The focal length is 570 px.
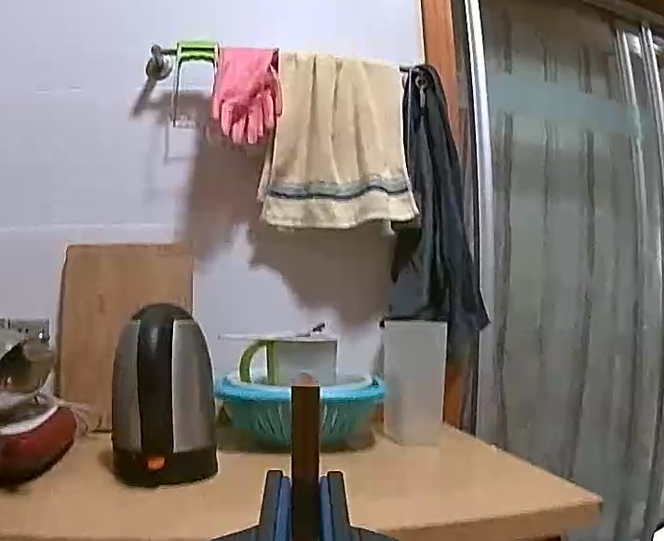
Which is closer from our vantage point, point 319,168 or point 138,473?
point 138,473

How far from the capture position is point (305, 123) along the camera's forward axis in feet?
3.558

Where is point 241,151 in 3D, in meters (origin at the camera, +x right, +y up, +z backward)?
(-0.181, 0.245, -1.150)

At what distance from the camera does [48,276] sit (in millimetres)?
1039

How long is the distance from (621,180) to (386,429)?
1.196 m

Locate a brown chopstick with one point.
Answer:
(304, 419)

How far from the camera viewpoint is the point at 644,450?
4.945 ft

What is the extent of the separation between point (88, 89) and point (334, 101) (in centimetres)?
50.8

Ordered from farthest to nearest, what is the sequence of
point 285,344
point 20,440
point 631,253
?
point 631,253 > point 285,344 > point 20,440

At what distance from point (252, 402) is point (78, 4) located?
94.3 centimetres

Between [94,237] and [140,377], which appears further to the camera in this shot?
[94,237]

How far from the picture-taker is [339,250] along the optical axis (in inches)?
46.47

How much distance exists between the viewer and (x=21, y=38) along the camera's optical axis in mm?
1057

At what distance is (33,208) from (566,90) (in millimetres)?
1525

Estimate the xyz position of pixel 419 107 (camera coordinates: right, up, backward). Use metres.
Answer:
(0.182, 0.341, -1.159)

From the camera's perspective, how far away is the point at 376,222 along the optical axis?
1.174 meters

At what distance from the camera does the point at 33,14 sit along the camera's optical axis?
1.066 meters

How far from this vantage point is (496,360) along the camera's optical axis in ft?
5.026
